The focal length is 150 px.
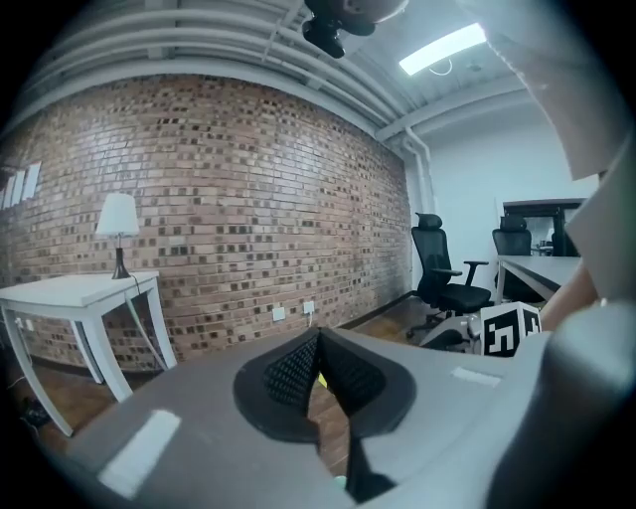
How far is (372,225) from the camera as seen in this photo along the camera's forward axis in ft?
5.09

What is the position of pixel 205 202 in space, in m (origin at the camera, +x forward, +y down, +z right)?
(0.759, -0.291, -0.643)

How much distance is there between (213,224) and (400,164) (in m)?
2.68

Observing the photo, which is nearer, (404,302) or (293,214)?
(293,214)

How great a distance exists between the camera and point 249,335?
88.4 centimetres

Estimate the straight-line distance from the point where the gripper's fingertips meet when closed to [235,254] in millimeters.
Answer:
896

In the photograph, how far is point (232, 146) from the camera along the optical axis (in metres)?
0.82

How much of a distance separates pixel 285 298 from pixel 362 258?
850 millimetres

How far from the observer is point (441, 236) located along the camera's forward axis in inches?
46.93

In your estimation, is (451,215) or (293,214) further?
(451,215)

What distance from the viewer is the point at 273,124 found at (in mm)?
962

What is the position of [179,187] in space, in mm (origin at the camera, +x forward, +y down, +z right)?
(667, -375, -787)

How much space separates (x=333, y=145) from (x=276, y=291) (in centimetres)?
140.8

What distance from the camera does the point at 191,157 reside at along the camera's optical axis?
2.248ft

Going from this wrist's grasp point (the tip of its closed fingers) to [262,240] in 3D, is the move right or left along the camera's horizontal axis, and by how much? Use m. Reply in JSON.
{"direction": "left", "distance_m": 0.340}

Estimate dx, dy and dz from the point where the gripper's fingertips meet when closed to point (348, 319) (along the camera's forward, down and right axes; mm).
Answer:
(1246, 607, 327)

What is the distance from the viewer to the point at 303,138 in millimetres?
1107

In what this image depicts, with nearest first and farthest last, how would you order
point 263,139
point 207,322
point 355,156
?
point 207,322 < point 263,139 < point 355,156

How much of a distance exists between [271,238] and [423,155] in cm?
235.6

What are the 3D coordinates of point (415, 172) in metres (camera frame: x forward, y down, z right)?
(1.964, -1.257, 1.630)

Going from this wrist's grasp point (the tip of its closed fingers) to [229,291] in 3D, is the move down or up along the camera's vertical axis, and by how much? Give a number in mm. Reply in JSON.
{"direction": "down", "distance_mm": 195}

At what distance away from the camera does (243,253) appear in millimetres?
891

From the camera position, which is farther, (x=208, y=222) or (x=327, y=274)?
(x=327, y=274)

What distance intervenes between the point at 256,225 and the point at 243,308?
1.789 ft

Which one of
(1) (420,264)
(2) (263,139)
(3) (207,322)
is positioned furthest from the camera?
(1) (420,264)

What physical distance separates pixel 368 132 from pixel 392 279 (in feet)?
6.34

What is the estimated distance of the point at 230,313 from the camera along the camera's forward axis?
0.83 m
